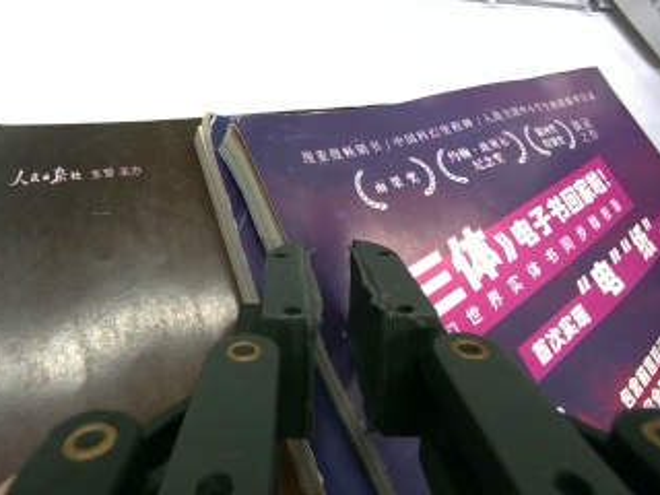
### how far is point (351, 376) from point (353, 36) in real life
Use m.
Approximately 0.15m

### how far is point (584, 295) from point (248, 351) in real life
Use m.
Approximately 0.10m

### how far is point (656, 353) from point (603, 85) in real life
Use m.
Approximately 0.13m

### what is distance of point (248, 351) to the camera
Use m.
Approximately 0.07m

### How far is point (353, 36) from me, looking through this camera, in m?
Approximately 0.19m

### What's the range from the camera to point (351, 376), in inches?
Approximately 3in

